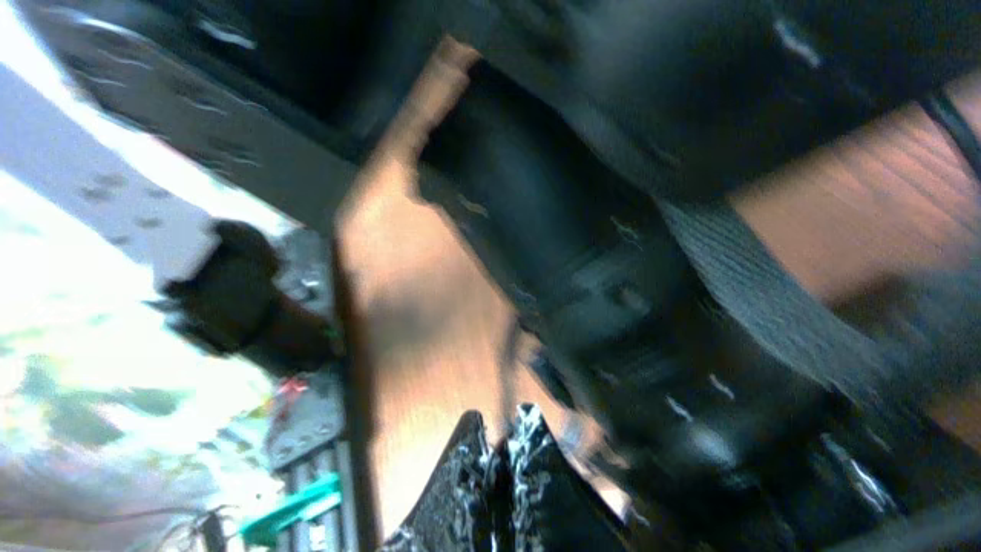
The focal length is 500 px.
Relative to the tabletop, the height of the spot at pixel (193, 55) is 11.1 inches.
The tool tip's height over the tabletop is 8.2 inches.
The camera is 11.6 inches above the tabletop.
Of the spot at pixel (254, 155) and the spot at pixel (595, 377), the spot at pixel (254, 155) is higher.
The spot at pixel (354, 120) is 10.2 inches above the tabletop.
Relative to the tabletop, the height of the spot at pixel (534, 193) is 9.1 inches.
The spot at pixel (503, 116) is 9.6 inches above the tabletop.
